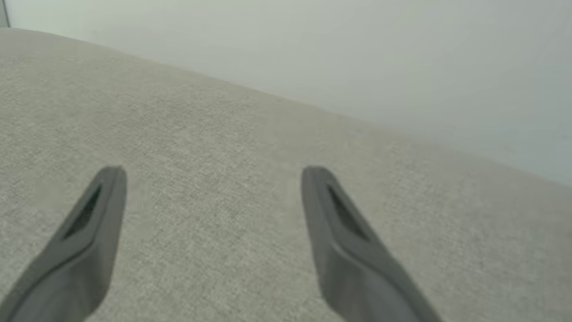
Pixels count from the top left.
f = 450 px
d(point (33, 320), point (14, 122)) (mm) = 280
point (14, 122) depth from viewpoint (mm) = 289
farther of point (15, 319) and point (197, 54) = point (197, 54)
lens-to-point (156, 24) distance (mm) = 655
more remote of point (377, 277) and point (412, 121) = point (412, 121)
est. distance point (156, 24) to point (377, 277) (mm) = 658
